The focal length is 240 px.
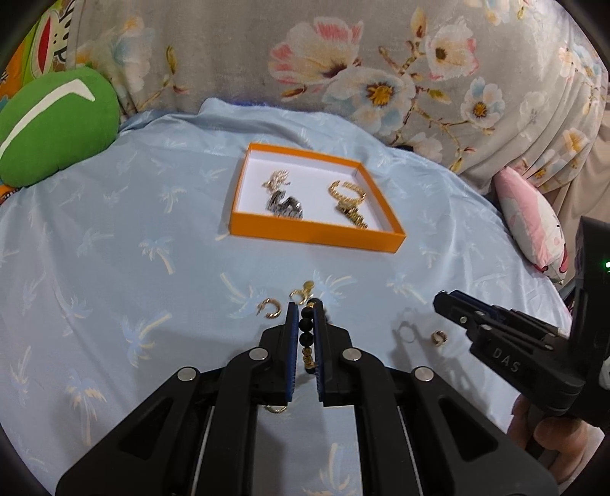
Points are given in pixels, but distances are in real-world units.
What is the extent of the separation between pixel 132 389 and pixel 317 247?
0.743 feet

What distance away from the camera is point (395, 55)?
0.351 metres

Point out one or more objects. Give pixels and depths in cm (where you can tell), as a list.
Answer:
- green cushion (57, 126)
- floral blanket (343, 57): 36.9 cm
- pink pillow (534, 225)
- gold hoop (270, 307)

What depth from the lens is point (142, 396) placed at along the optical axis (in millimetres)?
106

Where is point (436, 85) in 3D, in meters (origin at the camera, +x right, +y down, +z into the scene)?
(0.320, -0.396, 0.403)

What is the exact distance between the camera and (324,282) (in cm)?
22.8

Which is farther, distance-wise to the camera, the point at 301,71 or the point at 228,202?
the point at 301,71

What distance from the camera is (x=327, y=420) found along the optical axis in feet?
0.433

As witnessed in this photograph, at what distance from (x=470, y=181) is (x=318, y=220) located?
61.6 centimetres

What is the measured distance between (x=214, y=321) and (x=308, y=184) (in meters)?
0.261

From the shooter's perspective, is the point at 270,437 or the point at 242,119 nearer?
the point at 270,437

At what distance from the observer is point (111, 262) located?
0.558 feet

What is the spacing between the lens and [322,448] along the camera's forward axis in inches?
4.55

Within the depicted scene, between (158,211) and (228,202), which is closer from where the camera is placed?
(158,211)

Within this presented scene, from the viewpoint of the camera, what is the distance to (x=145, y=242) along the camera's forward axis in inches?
7.89

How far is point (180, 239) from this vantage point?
218 millimetres

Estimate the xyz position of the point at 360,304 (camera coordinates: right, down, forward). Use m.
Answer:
(0.054, 0.055, 0.217)

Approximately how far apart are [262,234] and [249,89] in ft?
1.271
